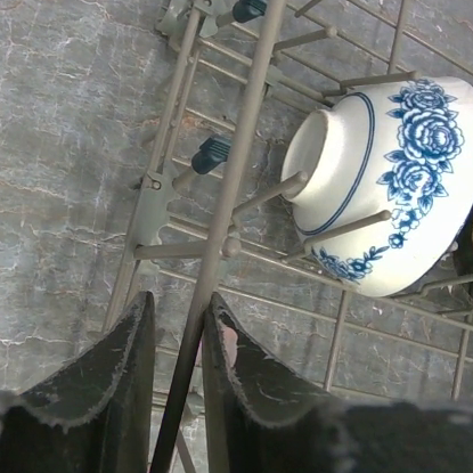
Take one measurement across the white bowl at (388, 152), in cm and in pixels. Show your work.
Actual size ≈ 8.6 cm
Edges: (353, 92), (437, 260)
Apparent size = √((437 − 353)² + (260 − 92)²) = 188 px
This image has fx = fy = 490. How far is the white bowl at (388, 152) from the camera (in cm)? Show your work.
Depth = focal length × actual size ÷ apparent size = 490 × 8.6 ÷ 188 = 22.4 cm
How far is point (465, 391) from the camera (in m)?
0.39
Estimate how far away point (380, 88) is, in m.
0.23
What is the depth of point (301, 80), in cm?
33.3
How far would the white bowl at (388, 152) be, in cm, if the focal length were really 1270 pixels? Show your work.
Depth = focal length × actual size ÷ apparent size = 1270 × 8.6 ÷ 188 = 58.1 cm
